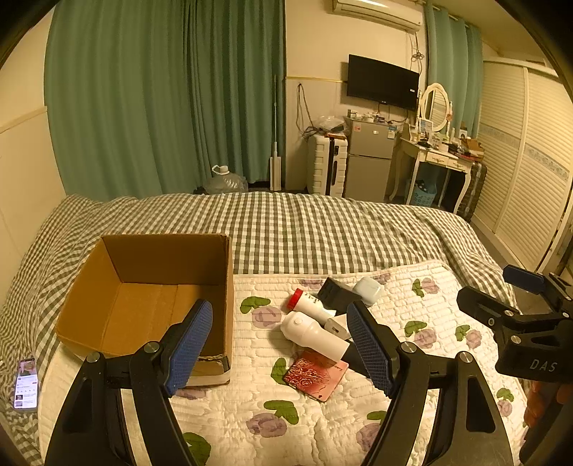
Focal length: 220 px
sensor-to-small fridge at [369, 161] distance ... 164.9 cm
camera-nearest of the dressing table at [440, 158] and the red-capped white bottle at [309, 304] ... the red-capped white bottle
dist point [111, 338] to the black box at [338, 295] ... 36.7 cm
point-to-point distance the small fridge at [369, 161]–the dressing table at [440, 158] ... 70.3 cm
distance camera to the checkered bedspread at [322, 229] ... 47.1 cm
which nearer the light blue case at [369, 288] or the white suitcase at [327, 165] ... the light blue case
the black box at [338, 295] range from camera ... 32.6 cm
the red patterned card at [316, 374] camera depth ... 26.2 cm
